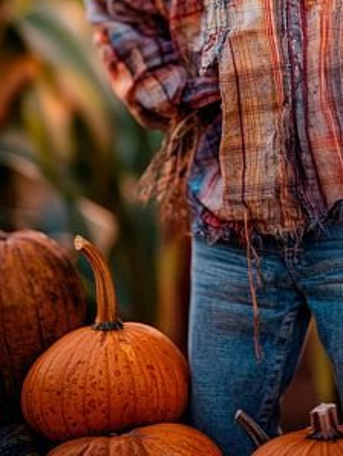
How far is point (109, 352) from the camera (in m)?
2.563
